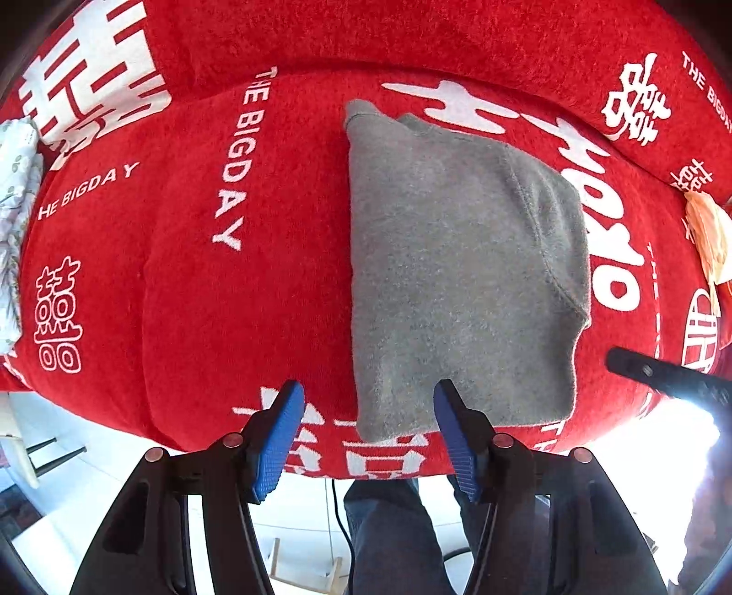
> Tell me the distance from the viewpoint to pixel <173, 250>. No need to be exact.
around 25cm
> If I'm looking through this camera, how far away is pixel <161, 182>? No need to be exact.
around 26cm
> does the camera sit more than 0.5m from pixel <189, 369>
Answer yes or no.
no
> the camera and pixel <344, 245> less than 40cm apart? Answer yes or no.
yes
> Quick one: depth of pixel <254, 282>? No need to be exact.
around 24cm
